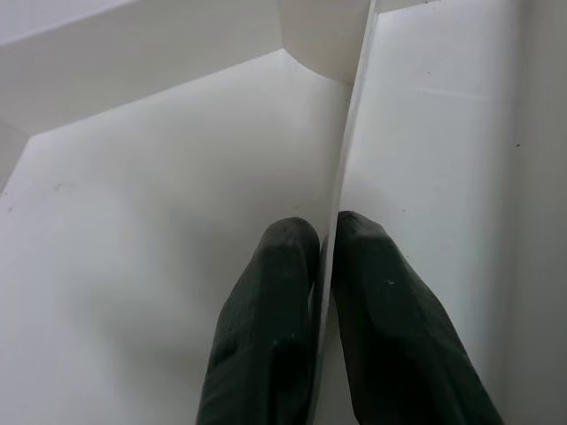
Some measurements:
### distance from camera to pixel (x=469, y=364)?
6.1 centimeters.

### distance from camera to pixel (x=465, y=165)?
11.5 centimeters.

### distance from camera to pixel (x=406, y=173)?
11.8 centimeters.

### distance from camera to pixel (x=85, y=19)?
13.7 centimeters.

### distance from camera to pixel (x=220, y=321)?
6.9 centimeters.

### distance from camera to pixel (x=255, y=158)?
13.8 centimeters.

